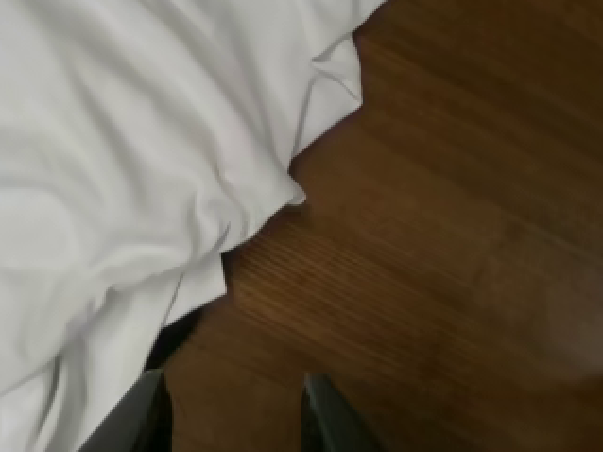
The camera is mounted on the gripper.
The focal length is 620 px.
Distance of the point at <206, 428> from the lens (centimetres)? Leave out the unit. 27.7
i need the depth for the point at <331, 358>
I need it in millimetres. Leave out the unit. 289
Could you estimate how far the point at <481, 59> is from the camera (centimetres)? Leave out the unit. 30.0
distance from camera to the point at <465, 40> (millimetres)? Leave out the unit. 297
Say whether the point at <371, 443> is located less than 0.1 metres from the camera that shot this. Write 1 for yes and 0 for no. 1
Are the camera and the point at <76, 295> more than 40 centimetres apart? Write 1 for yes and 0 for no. 0
